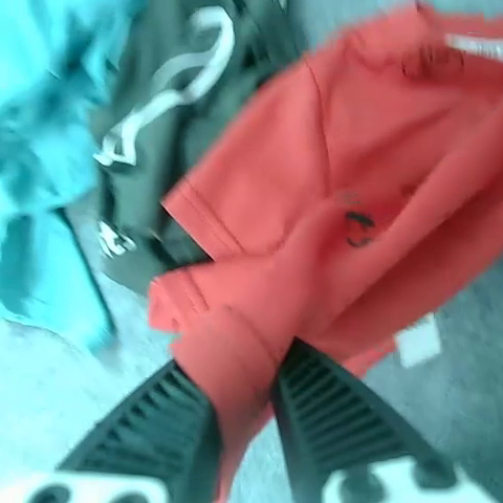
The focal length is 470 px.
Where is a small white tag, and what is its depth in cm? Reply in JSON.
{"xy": [419, 341], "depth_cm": 25.2}
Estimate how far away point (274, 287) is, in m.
0.122
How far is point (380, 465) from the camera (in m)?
0.079
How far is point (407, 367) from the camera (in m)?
0.254
